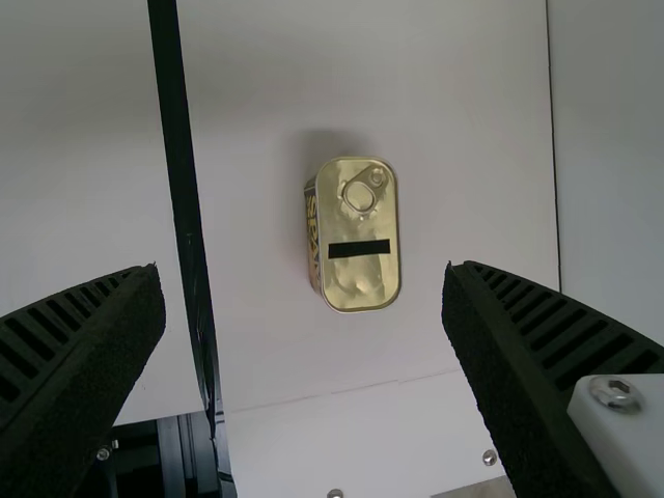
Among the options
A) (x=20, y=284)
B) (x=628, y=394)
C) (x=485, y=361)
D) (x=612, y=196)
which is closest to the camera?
(x=628, y=394)

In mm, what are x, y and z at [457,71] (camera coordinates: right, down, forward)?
(102, -145, 331)

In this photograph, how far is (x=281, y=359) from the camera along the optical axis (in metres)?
0.307

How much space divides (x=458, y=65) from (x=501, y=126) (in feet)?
0.206

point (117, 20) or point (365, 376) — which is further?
point (365, 376)

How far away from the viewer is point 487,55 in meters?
0.338

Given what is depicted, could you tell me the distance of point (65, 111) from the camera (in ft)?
0.859

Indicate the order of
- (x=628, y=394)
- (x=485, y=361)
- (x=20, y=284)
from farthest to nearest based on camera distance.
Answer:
1. (x=20, y=284)
2. (x=485, y=361)
3. (x=628, y=394)

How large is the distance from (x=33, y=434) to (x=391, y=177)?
9.38 inches

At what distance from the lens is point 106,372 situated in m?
0.082

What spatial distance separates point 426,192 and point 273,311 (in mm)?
154

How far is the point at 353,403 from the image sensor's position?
1.061 ft

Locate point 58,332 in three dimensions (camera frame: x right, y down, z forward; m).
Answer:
(-0.056, 0.017, 0.082)

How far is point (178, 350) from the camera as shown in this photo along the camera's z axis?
0.287 meters

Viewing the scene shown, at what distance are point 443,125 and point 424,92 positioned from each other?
30 millimetres

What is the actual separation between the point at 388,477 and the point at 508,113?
1.058 ft

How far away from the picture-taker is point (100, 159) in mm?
268

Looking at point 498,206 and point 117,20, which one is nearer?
point 117,20

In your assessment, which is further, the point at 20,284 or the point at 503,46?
the point at 503,46

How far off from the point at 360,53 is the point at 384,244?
0.497ft

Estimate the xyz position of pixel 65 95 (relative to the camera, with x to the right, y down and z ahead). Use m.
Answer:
(-0.173, -0.099, 0.261)

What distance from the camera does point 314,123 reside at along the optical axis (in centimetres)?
30.4

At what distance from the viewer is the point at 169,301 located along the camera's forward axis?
284 millimetres
